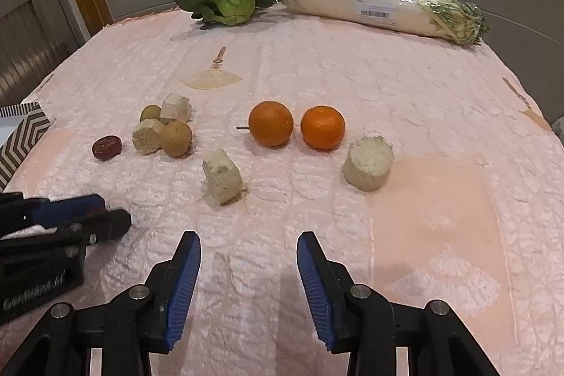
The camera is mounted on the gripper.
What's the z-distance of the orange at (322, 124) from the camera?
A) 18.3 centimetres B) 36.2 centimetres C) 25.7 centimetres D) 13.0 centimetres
A) 18.3 centimetres
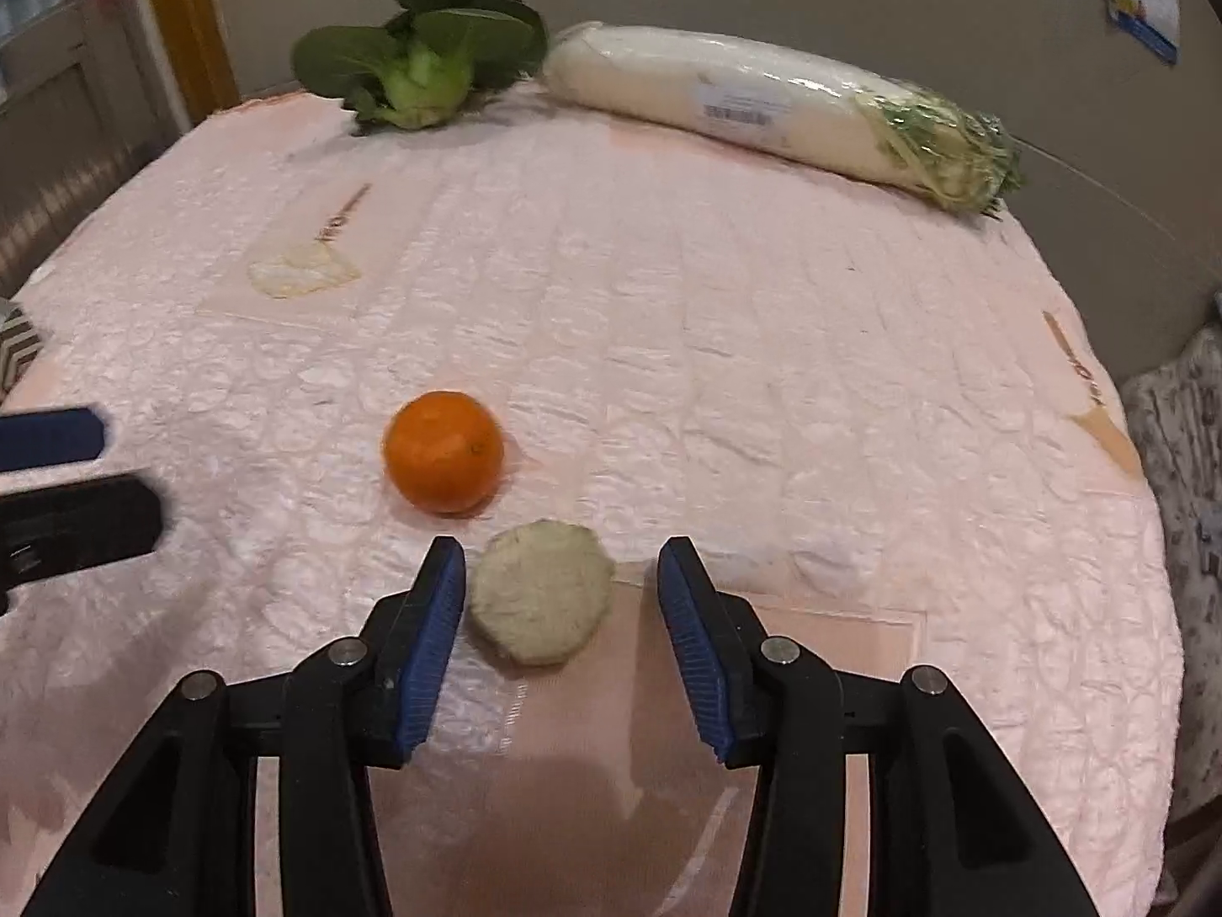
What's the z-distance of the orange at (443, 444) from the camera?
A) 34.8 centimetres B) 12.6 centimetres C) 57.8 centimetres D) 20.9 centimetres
B) 12.6 centimetres
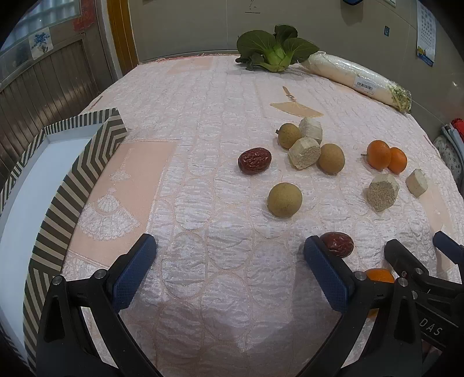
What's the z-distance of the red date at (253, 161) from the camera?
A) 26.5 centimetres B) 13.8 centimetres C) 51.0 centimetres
B) 13.8 centimetres
